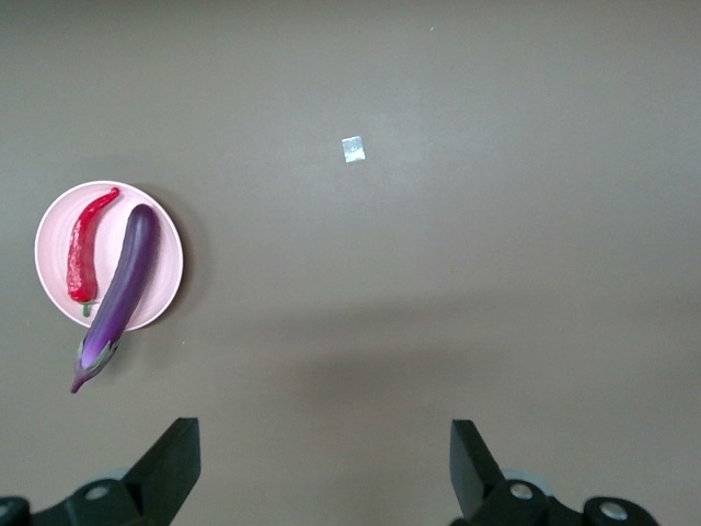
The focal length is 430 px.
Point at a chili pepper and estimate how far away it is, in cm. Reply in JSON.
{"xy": [81, 279], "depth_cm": 56.4}
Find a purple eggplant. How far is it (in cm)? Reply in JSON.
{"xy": [139, 249], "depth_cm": 53.3}
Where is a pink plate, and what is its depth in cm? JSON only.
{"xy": [52, 240], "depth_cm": 56.1}
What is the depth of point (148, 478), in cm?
11.4
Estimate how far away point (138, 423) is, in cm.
61.2
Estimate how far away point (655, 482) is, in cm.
58.4
